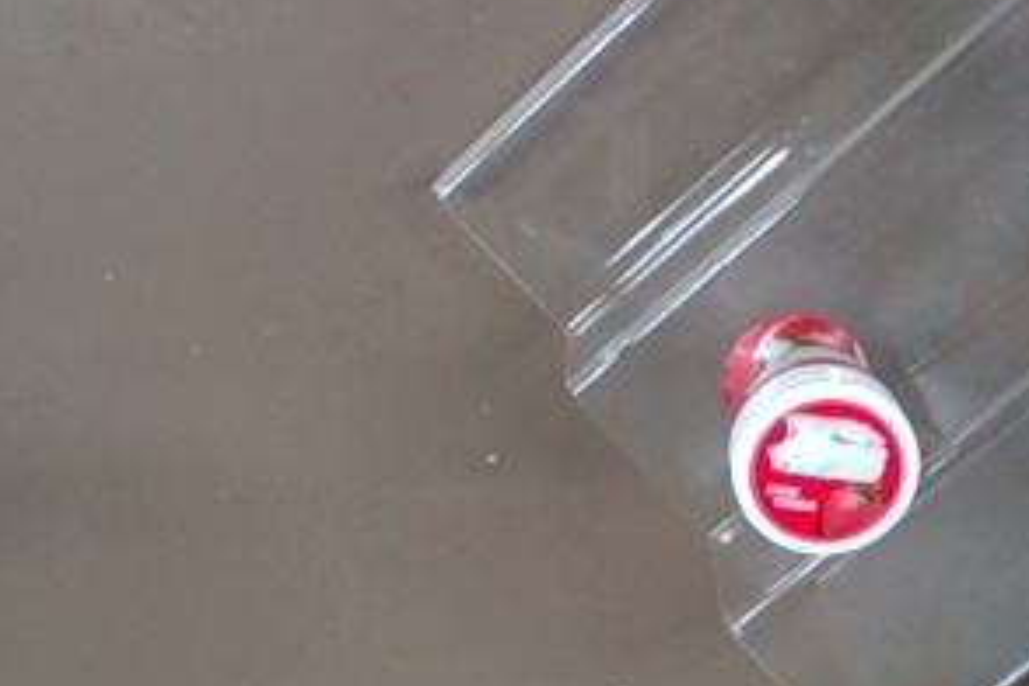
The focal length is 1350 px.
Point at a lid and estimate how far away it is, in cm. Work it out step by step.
Location: (827, 456)
Endpoints: (729, 458), (918, 458)
Apparent size = 918 − 729 = 189 px
Actual size ≈ 5.5 cm
Depth = focal length × actual size / apparent size = 1350 × 5.5 / 189 = 39.3 cm
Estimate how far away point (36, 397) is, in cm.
57.0
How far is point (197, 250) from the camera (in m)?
0.552
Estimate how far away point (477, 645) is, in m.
0.600
